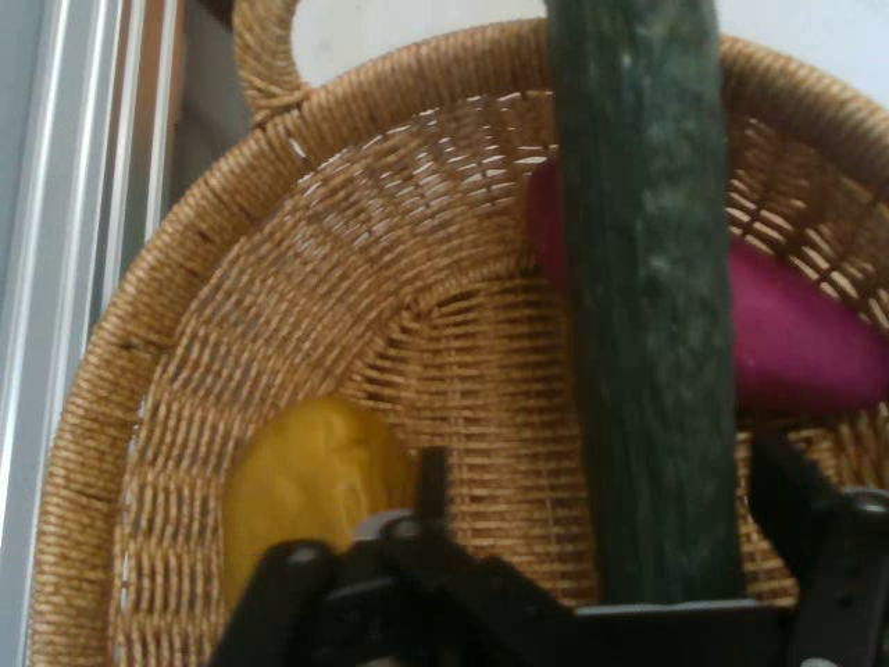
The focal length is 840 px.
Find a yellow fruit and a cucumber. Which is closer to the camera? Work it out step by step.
Yellow fruit: pixel (313, 480), depth ≈ 22.8 cm
Cucumber: pixel (646, 278), depth ≈ 17.9 cm
Compare the depths: 17.9 < 22.8
Answer: cucumber
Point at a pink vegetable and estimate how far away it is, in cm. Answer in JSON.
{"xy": [800, 339], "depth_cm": 21.6}
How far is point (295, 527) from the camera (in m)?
0.224
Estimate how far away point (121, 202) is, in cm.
46.6
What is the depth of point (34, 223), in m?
0.460
